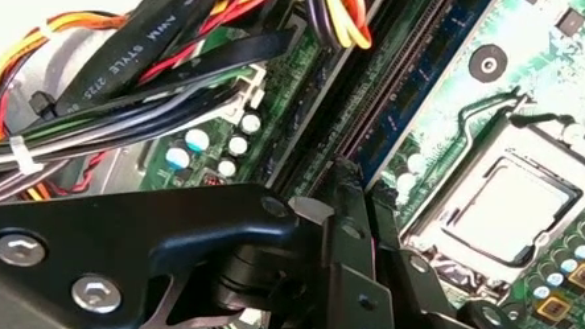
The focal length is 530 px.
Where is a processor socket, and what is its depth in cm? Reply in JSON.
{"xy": [524, 185], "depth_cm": 17.8}
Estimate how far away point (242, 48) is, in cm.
11.6
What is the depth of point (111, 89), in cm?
11.2
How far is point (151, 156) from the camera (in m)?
0.18
